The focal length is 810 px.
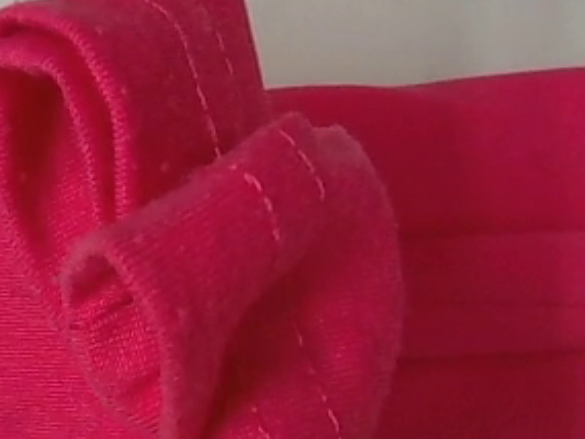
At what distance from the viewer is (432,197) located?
0.607ft

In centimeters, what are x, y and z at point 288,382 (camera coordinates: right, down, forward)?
(0.0, 1.6, 7.7)

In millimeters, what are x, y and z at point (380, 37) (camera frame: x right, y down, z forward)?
(21, -43, 191)

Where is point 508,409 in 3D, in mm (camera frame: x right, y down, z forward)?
(48, 43, 181)

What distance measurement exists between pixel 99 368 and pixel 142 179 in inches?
0.70

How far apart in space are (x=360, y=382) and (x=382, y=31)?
0.416 feet

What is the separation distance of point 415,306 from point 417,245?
0.014 meters

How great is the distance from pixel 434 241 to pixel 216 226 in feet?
0.387

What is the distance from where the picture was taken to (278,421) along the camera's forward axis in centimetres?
7.5

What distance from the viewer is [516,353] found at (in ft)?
0.599

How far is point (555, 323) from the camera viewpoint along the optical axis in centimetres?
18.3

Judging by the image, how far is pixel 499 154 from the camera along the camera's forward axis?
7.41 inches

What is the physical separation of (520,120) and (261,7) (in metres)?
0.066

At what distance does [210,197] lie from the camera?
0.241ft

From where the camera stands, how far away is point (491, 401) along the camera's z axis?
18.1cm

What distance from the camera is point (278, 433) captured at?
7.4 cm

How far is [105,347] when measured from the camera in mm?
72
